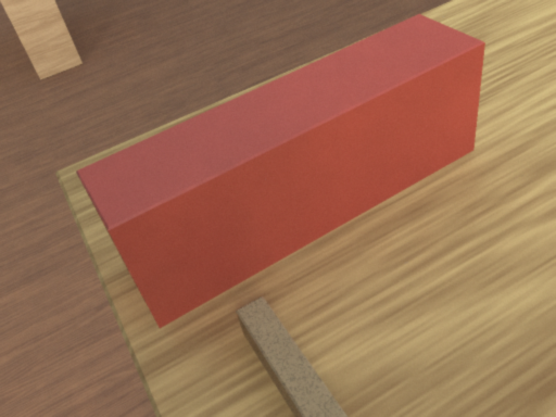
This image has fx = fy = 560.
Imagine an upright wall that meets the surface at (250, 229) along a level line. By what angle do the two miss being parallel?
0°
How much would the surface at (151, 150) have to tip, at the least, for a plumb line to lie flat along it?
90°
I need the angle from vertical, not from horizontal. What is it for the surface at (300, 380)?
90°
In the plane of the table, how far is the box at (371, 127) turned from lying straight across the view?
31°
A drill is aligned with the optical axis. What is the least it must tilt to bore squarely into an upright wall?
43°
